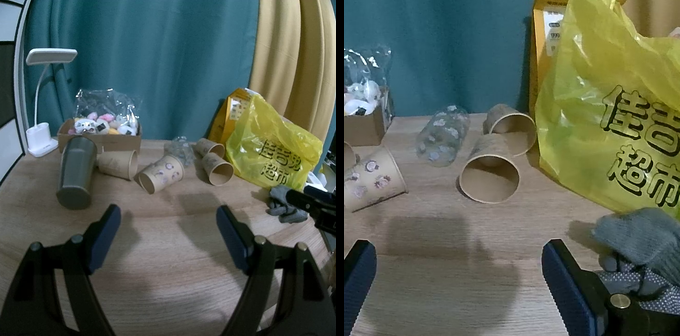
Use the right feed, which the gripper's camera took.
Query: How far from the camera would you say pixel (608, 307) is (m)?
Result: 0.076 metres or so.
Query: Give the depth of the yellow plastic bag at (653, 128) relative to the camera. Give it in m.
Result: 0.318 metres, roughly.
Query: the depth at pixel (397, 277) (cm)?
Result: Estimated at 26.3 centimetres.
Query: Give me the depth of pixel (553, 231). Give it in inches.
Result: I'd say 12.9 inches.
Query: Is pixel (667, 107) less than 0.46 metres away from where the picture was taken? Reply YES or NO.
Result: YES
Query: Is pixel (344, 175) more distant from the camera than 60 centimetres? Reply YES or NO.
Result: NO
